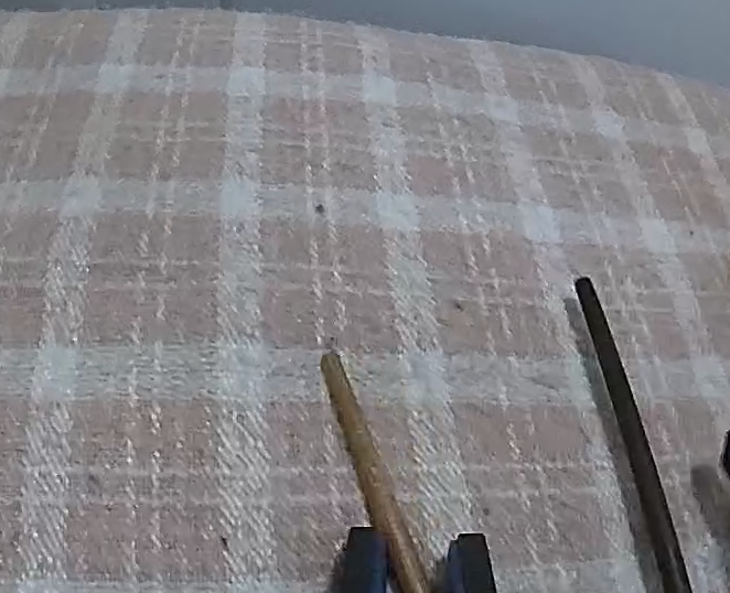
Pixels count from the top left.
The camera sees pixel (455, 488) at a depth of 13 cm.
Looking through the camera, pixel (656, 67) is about 27 cm away.
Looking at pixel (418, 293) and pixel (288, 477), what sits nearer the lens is pixel (288, 477).
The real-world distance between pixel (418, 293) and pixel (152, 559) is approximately 8 cm.
